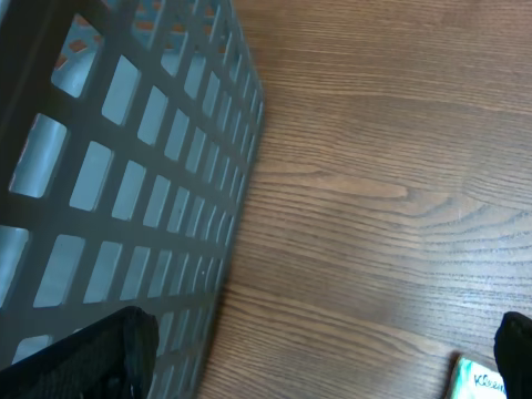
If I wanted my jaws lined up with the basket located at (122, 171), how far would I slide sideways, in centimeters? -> Left 9.0 centimetres.
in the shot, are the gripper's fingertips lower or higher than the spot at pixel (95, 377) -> Higher.
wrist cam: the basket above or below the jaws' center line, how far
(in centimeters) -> Up 1.3 centimetres.
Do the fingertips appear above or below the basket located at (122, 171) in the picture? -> Below.
